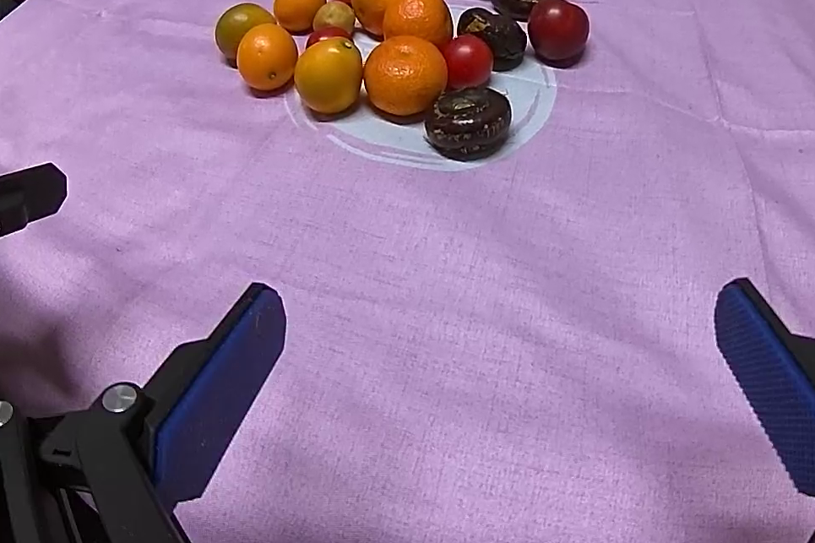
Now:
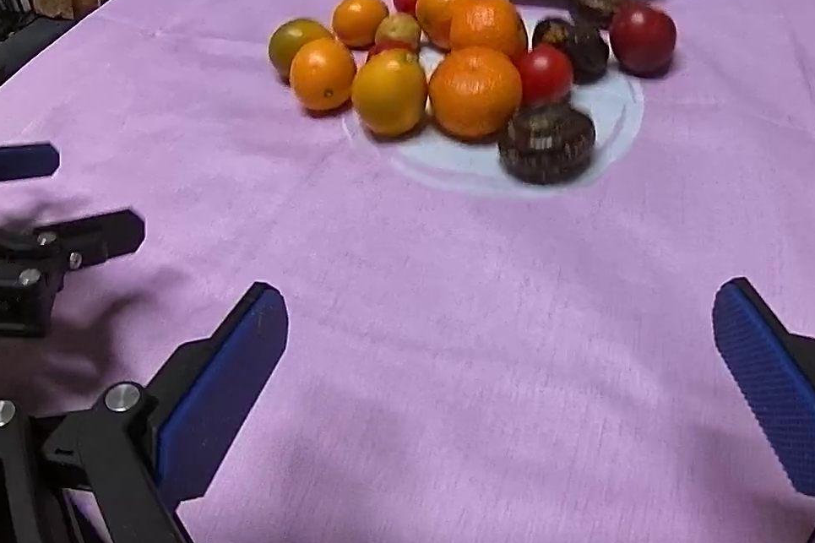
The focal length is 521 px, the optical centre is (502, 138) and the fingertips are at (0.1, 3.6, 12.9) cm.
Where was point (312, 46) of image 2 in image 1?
[257, 30]
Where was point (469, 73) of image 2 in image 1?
[400, 58]
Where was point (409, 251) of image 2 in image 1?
[347, 216]
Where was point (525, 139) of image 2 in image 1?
[449, 119]
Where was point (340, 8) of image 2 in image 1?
out of view
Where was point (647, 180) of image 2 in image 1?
[556, 157]
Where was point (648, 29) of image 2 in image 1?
[563, 22]
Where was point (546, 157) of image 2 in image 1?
[467, 135]
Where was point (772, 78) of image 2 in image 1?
[677, 69]
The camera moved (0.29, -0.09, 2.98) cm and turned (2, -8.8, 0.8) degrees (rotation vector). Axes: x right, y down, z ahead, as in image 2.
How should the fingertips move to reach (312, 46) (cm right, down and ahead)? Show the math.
In image 1: (257, 30)
Lens distortion: too large to triangulate
Depth ≈ 26.4 cm
Right of the camera ≈ -10.3 cm
Down from the camera ≈ -5.0 cm
Offset = (right, down, depth) - fingertips = (-10.3, -5.0, 26.4) - (0.1, 3.6, 12.9) = (-10.4, -8.6, 13.5) cm
Between the fingers? no
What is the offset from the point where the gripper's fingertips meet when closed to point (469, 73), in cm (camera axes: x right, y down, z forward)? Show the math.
In image 1: (400, 58)
Lens distortion: too large to triangulate
Depth ≈ 23.6 cm
Right of the camera = (x - centre x) × depth / focal length = (469 - 502) × 23.6 / 521 = -1.5 cm
Down from the camera = (y - centre y) × depth / focal length = (73 - 138) × 23.6 / 521 = -2.9 cm
Offset = (right, down, depth) - fingertips = (-1.5, -2.9, 23.6) - (0.1, 3.6, 12.9) = (-1.6, -6.5, 10.7) cm
Between the fingers? no
